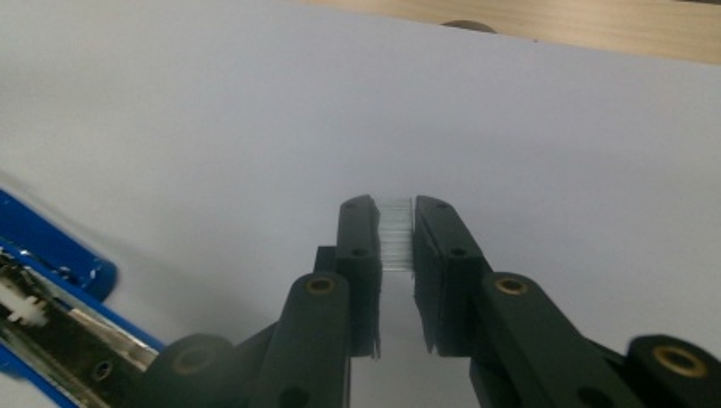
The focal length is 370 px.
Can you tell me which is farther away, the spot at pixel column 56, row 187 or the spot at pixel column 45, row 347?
The farther one is the spot at pixel column 56, row 187.
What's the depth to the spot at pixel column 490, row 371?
Estimated at 6.5 cm.
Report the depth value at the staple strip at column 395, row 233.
About 9.6 cm.
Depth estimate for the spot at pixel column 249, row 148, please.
Roughly 18.9 cm from the viewpoint.
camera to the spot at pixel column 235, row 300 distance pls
Approximately 14.5 cm.
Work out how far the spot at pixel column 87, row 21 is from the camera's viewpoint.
Approximately 28.2 cm.
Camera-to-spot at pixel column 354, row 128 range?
19.0 cm or so.
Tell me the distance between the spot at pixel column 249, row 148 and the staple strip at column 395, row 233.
I'd say 12.0 cm.
